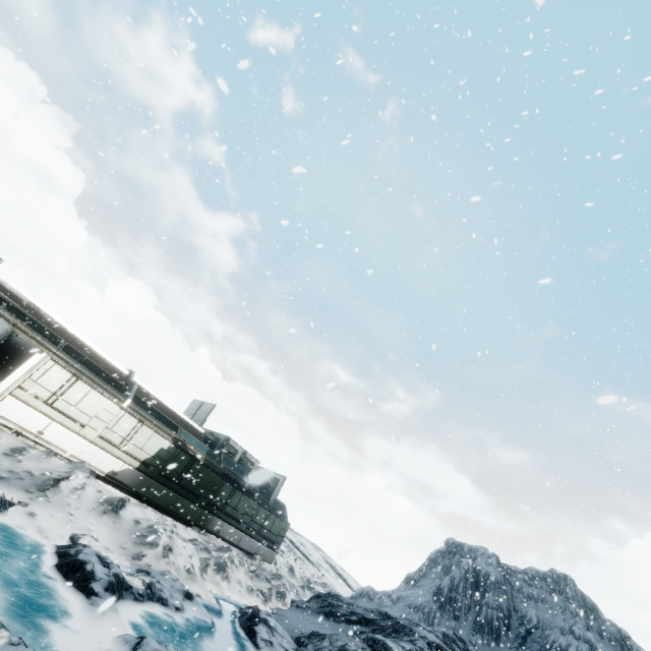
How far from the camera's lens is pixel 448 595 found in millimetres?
28203

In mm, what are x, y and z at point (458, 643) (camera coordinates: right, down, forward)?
(7806, 18692, 19141)

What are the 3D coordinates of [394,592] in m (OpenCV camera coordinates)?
(6.54, 25.44, 31.02)

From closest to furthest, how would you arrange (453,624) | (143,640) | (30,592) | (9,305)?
(143,640), (30,592), (9,305), (453,624)

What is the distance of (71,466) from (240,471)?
980 centimetres

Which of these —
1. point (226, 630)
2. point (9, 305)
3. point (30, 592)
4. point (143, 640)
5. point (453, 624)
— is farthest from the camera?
point (453, 624)

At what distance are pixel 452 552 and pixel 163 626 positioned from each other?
35521mm

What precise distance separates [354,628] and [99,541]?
527 inches

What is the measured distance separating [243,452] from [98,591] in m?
16.2

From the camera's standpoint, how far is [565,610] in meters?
27.2

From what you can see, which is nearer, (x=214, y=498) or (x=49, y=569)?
(x=49, y=569)

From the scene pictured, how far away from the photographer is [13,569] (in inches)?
259

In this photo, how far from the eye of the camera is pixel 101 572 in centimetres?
714

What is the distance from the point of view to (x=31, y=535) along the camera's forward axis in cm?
789

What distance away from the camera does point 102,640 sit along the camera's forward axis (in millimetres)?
5645

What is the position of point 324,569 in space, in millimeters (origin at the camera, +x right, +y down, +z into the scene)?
(-66, 31505, 42094)

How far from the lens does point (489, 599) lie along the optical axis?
1079 inches

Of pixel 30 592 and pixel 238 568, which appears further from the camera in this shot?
pixel 238 568

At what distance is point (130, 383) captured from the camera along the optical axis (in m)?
17.0

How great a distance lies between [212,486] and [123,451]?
18.1 ft

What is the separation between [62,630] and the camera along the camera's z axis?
17.6 ft

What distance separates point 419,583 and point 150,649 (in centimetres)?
3591

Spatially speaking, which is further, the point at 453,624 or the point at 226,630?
the point at 453,624
